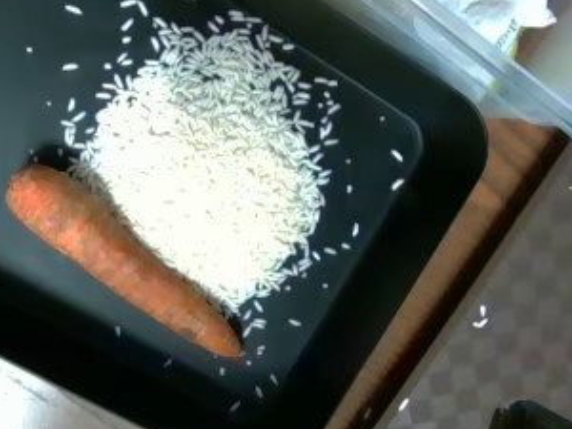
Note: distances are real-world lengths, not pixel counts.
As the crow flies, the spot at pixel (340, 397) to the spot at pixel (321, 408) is 14 millimetres.
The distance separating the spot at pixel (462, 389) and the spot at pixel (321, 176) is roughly 135 millimetres.
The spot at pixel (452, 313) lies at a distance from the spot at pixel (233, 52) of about 169 millimetres.
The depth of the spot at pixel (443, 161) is 296 millimetres.
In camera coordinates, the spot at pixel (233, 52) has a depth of 278 millimetres.
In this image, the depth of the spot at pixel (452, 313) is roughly 323 millimetres.
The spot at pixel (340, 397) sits 272 millimetres from the camera.
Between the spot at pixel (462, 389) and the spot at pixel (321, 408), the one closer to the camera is the spot at pixel (321, 408).
